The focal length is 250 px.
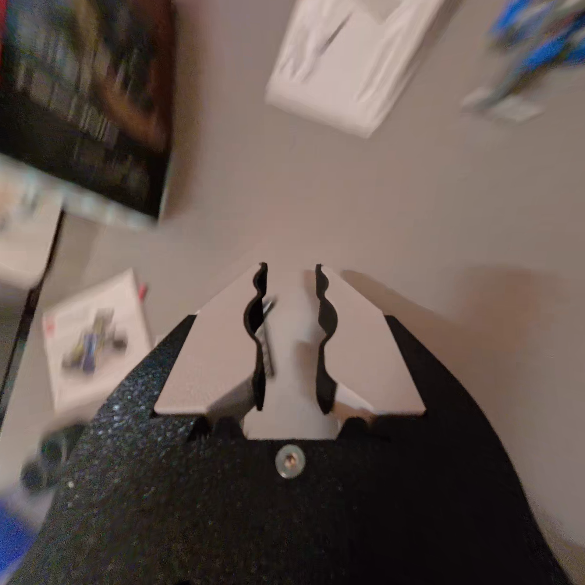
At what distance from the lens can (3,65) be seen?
0.436ft

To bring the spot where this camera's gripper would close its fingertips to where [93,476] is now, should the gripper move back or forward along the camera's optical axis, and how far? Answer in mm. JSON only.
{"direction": "back", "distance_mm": 102}

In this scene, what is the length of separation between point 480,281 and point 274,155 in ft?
0.598

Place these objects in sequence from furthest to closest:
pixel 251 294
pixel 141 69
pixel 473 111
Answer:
pixel 141 69 > pixel 473 111 > pixel 251 294

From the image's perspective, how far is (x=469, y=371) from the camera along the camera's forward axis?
0.511 ft

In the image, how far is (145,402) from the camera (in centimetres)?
6.5

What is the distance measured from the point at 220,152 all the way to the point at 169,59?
11.7 cm

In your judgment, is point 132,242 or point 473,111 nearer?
point 473,111

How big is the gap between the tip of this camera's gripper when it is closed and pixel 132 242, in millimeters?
193

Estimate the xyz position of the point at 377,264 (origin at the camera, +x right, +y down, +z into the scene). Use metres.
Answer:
(0.062, -0.021, 0.178)

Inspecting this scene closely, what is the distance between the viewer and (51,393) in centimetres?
26.5

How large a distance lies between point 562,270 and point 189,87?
0.340m

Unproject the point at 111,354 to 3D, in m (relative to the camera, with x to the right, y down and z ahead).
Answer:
(-0.179, 0.061, 0.242)

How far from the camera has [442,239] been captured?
0.167 m

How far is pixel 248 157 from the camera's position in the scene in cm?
21.7

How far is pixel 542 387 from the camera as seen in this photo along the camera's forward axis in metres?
0.144

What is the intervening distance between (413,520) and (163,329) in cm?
23.5

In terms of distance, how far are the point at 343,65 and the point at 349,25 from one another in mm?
25

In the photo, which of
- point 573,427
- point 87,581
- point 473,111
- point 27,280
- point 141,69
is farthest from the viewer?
point 27,280

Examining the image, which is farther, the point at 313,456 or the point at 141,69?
the point at 141,69

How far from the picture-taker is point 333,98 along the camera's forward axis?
19.4 cm

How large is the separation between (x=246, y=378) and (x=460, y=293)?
6.09 inches

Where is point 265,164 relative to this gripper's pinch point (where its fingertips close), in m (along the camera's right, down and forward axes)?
(-0.023, -0.096, 0.059)

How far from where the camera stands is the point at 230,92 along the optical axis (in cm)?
22.9

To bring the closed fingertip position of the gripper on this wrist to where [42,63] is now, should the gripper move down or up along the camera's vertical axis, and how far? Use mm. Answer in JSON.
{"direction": "up", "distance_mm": 124}

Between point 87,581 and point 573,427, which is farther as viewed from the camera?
point 573,427

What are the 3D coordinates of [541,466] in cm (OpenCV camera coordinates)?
(14.4, 10.0, 14.2)
